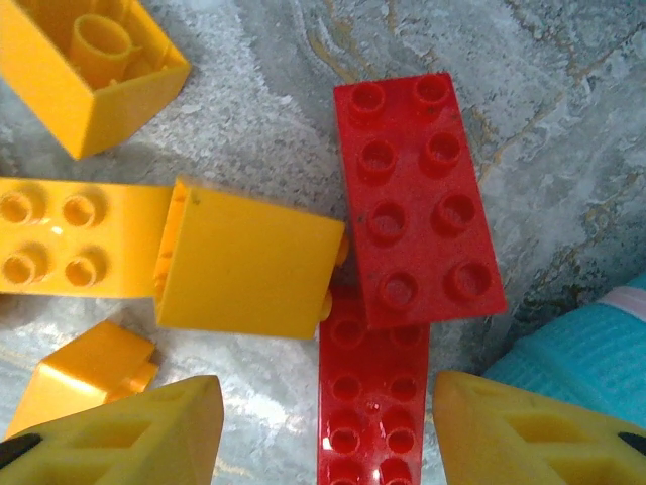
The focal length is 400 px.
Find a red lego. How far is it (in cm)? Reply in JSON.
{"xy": [422, 239], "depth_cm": 9.3}
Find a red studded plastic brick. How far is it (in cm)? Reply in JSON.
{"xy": [370, 371], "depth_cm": 11.3}
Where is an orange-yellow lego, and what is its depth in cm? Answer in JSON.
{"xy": [77, 237], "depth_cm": 10.6}
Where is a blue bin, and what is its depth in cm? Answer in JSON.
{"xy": [583, 361], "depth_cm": 10.0}
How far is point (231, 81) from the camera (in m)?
0.120
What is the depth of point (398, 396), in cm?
11.4
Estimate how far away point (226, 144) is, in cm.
12.2
